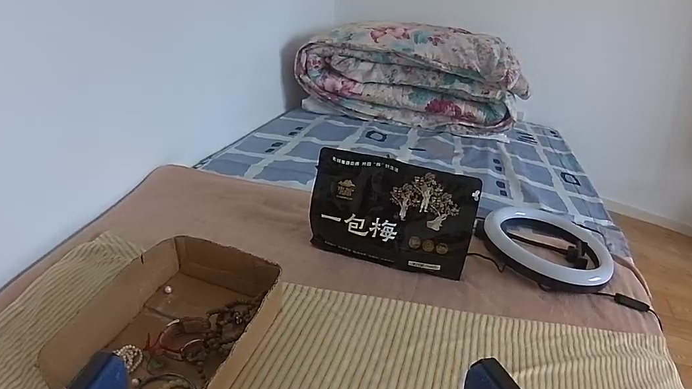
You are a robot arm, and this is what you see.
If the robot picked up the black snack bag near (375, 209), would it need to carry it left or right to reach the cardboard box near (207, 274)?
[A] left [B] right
A
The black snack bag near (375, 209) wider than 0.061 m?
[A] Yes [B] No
A
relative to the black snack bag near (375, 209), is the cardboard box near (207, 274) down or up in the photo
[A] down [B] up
A
